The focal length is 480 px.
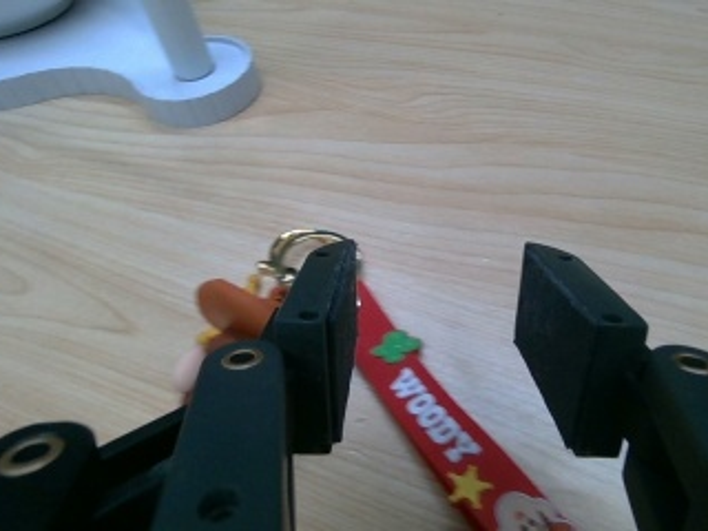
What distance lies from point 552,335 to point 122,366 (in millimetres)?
134

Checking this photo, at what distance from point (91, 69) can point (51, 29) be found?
56 mm

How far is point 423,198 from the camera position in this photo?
0.191 m

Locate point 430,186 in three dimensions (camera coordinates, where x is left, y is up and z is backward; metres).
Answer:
(-0.032, 0.032, -0.195)

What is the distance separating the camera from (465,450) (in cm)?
12.1

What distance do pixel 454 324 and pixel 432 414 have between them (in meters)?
0.034

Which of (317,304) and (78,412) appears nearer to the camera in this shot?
(317,304)

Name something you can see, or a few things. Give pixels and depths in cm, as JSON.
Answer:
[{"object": "upright white post", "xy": [182, 38], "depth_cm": 22.5}, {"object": "keychain", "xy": [419, 399], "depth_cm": 13.5}]

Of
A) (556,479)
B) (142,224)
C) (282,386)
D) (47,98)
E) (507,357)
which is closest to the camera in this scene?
(282,386)

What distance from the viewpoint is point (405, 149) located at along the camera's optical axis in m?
0.211

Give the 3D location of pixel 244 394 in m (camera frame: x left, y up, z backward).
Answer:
(0.014, -0.017, -0.064)

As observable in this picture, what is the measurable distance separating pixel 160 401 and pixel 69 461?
98mm

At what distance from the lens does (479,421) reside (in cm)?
13.4

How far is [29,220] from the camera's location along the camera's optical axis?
0.208 m

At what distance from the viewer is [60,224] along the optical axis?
20.5 centimetres

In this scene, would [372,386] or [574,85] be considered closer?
[372,386]

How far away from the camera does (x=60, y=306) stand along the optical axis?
17.9 cm

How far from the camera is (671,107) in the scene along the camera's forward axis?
8.27 inches
